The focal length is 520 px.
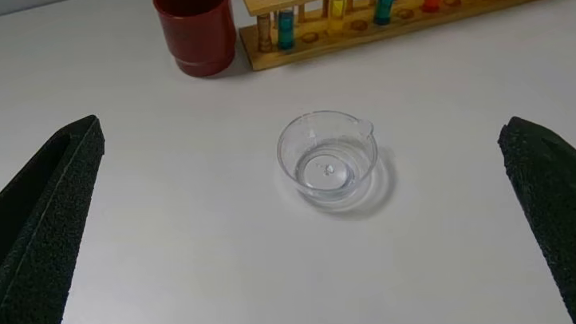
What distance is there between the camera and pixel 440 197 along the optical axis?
46.4 centimetres

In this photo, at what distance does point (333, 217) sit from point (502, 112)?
20.4 centimetres

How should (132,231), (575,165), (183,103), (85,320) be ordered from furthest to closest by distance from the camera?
(183,103) > (132,231) > (85,320) > (575,165)

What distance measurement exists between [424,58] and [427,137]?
0.353 ft

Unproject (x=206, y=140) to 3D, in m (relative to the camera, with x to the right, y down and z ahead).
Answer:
(-0.083, -0.022, 0.513)

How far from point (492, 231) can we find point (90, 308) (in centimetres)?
34.2

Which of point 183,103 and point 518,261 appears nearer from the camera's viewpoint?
point 518,261

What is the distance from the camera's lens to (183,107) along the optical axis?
1.770ft

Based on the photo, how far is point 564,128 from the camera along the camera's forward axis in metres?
0.500

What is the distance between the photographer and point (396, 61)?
563 millimetres

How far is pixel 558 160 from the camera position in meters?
0.105

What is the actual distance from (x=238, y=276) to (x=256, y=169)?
0.351ft

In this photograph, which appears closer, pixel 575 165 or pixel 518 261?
pixel 575 165

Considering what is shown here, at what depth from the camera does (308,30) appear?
57.8 centimetres

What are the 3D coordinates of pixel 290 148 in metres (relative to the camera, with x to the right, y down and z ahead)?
(0.002, -0.013, 0.488)

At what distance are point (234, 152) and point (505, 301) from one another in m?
0.268

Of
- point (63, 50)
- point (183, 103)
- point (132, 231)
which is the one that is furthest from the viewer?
point (63, 50)

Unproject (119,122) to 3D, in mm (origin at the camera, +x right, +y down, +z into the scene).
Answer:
(-178, -42, 531)

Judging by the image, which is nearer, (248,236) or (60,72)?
(248,236)

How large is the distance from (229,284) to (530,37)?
0.421m

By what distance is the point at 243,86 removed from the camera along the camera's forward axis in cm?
55.2

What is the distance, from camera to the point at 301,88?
54.8cm

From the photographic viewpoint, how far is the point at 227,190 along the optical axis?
47.8 cm
